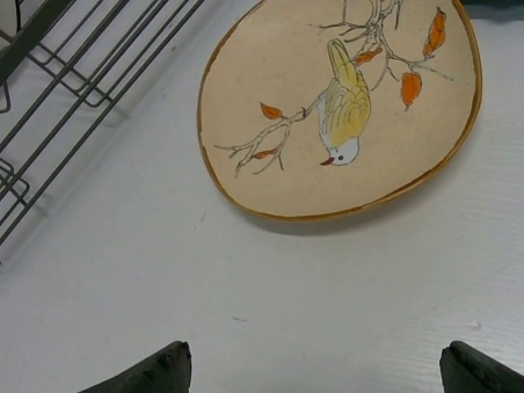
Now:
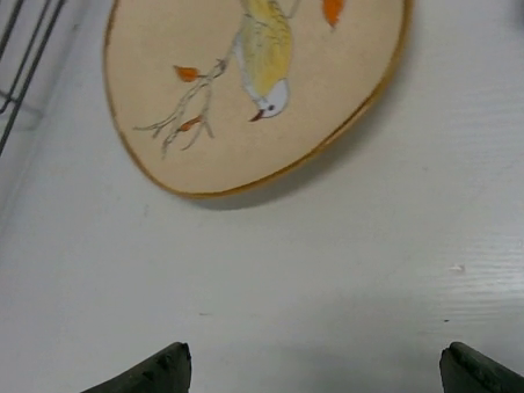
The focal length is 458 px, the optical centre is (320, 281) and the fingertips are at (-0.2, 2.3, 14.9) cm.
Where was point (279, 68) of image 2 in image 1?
[354, 128]
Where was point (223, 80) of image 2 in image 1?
[302, 125]
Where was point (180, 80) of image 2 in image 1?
[263, 116]
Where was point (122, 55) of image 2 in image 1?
[217, 83]
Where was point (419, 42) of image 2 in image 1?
[476, 136]
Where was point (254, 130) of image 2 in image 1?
[322, 172]
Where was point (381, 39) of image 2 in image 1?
[448, 127]
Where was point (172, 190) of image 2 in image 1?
[238, 205]
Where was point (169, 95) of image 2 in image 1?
[251, 126]
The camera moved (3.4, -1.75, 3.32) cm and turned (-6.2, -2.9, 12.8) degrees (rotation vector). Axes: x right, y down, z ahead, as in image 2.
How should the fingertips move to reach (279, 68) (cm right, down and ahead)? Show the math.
Same point in image 1: (354, 128)
Lens distortion: small
With the camera's turn undone = (354, 128) rotated by (6.2, 2.9, -12.8) degrees = (337, 64)
Parallax in x = 337 - 279 = 58 px
Pixels from centre = 337 - 320 = 17 px
Depth = (focal length · move right - pixels from centre · move ahead) / parallax = (458 · 3.4 - 17 · 3.32) / 58 = (1557.2 - 56.44) / 58 = 1500.76 / 58 = 25.9 cm
Right of the camera = (x - centre x) · depth / focal length = (279 - 320) · 25.9 / 458 = -2.3 cm
Down from the camera = (y - centre y) · depth / focal length = (68 - 281) · 25.9 / 458 = -12.0 cm
From the fingertips = (right, down, depth) - fingertips = (-2.3, -12.0, 25.9) - (-0.2, 2.3, 14.9) = (-2.1, -14.3, 11.0) cm
If I closed now, would that point be between the fingertips? no
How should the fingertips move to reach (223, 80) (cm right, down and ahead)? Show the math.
Same point in image 1: (302, 125)
Lens distortion: small
With the camera's turn undone = (302, 125) rotated by (6.2, 2.9, -12.8) degrees = (284, 74)
Parallax in x = 284 - 223 = 61 px
Pixels from centre = 284 - 320 = -36 px
Depth = (focal length · move right - pixels from centre · move ahead) / parallax = (458 · 3.4 - (-36) · 3.32) / 61 = (1557.2 - (-119.52)) / 61 = 1676.72 / 61 = 27.5 cm
Right of the camera ≈ -5.9 cm
Down from the camera ≈ -12.2 cm
From the fingertips = (right, down, depth) - fingertips = (-5.9, -12.2, 27.5) - (-0.2, 2.3, 14.9) = (-5.7, -14.5, 12.6) cm
If I closed now, would that point be between the fingertips? no
